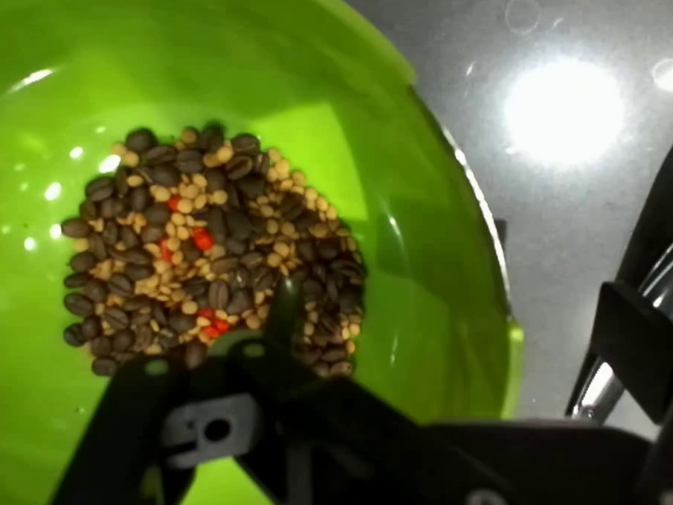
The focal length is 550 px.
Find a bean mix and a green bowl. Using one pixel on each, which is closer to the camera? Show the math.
Bean mix: pixel (207, 223), depth ≈ 20.2 cm
Green bowl: pixel (32, 62), depth ≈ 16.2 cm
Depths: 16.2 < 20.2
Closer to the camera: green bowl
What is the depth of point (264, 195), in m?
0.20
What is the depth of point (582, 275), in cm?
22.0
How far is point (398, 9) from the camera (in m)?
0.19
